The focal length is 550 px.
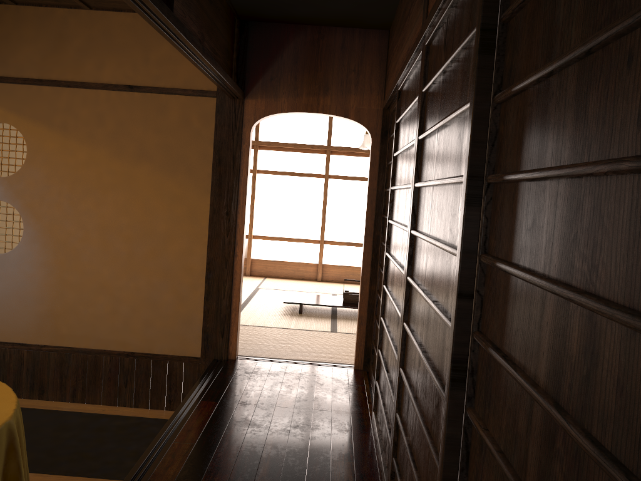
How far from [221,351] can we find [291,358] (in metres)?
0.56

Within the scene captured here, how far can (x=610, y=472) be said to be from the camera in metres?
0.69

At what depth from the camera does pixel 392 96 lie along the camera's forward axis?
3.64 meters

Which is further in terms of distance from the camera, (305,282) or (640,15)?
(305,282)

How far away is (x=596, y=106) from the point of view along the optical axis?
83 cm

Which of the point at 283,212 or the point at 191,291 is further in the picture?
the point at 283,212

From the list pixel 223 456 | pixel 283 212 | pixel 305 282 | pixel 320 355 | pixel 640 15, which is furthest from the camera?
pixel 283 212

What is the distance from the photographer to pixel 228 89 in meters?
3.84

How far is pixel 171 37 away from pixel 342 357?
9.63 ft

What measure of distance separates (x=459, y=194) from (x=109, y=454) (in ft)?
10.2

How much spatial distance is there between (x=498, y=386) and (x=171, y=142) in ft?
11.6

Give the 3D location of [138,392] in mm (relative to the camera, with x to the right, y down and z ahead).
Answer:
(-1426, 1312, 4337)

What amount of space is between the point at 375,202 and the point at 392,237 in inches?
43.5

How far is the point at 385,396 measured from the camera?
9.44 ft

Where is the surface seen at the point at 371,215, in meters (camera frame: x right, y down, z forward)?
(0.39, -0.07, 4.22)

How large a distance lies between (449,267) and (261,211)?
36.4ft

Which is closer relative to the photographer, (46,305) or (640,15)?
(640,15)

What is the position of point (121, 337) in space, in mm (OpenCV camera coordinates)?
(-1554, 879, 4326)

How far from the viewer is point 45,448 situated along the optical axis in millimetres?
3598

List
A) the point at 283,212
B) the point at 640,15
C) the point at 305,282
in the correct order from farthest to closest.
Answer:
the point at 283,212 > the point at 305,282 > the point at 640,15

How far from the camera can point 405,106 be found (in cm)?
293

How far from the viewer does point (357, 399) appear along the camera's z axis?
3.66 metres

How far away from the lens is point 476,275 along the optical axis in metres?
1.37
